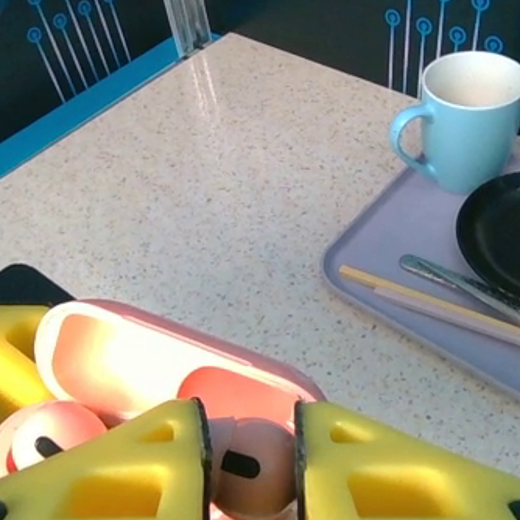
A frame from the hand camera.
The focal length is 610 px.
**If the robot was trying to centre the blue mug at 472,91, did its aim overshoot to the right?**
no

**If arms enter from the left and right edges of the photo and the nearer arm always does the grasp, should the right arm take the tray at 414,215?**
yes

